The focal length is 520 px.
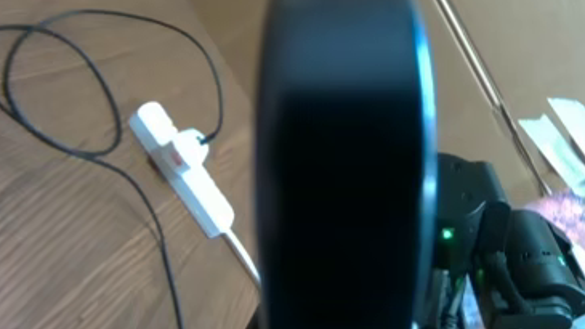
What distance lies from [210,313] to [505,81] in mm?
695

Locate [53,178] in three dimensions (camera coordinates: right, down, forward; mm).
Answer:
(-249, 14, 572)

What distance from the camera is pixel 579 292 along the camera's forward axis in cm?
34.9

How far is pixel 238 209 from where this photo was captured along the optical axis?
2.830ft

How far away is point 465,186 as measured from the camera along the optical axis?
32.0 cm

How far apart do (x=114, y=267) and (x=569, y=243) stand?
17.82 inches

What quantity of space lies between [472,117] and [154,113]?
2.042ft

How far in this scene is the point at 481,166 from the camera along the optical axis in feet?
1.084

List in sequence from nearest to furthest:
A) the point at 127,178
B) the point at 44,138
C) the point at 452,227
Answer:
the point at 452,227 → the point at 44,138 → the point at 127,178

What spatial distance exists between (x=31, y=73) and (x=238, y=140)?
1.368ft

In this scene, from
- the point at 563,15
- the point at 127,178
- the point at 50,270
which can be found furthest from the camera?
the point at 563,15

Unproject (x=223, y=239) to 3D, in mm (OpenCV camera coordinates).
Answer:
(-99, 108, 787)

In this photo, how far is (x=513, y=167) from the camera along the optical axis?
3.420ft

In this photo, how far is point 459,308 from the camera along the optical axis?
1.157 feet

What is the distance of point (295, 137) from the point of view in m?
0.045

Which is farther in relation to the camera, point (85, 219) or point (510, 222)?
point (85, 219)

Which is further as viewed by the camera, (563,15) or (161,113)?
(563,15)

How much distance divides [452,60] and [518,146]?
22.5cm

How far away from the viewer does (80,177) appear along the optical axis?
0.603 m

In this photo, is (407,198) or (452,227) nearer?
(407,198)

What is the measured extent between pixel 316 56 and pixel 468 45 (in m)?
1.017

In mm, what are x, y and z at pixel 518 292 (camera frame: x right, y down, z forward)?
(152, 86, 345)

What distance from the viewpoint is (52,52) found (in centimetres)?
65.2
